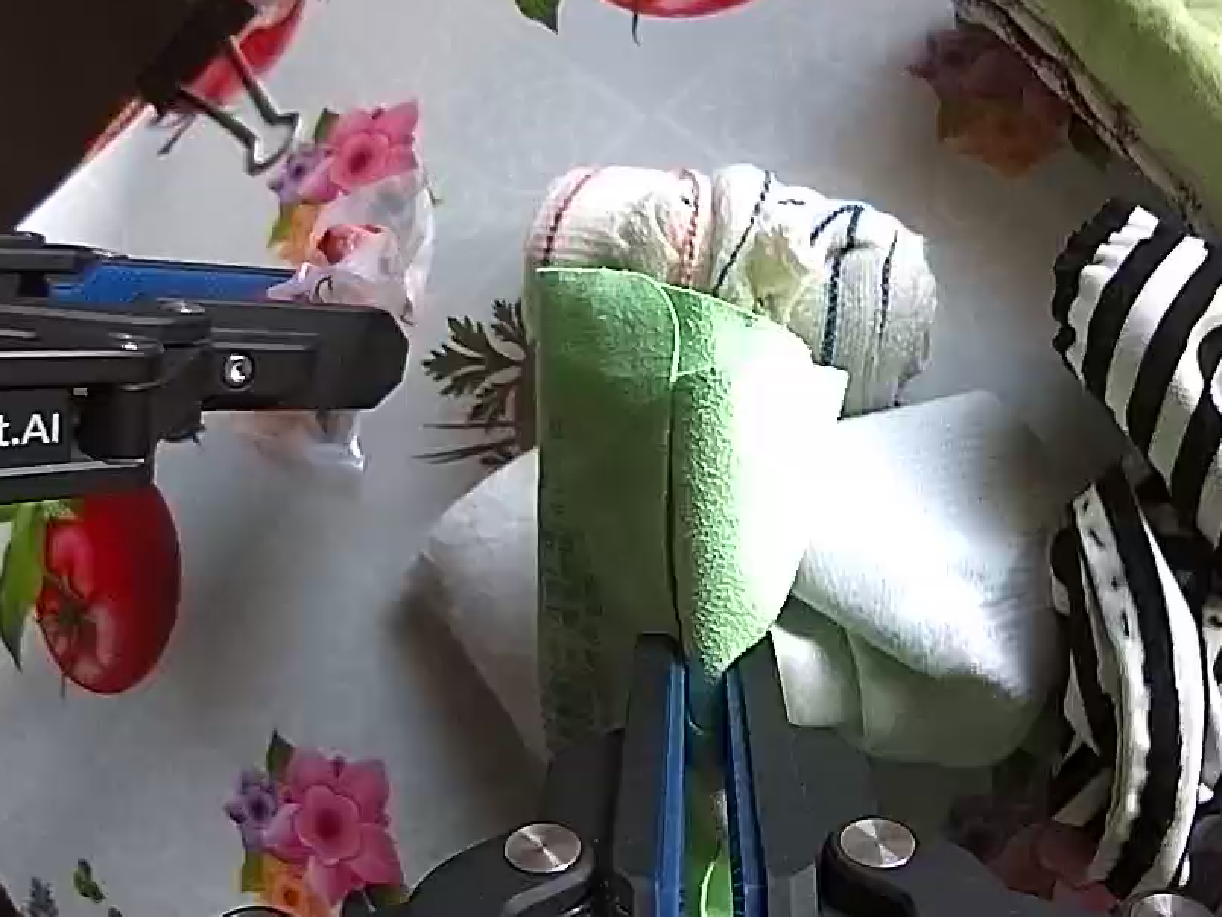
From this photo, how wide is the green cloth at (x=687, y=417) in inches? About 1.5 in.
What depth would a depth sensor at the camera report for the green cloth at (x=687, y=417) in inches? About 4.6 in.
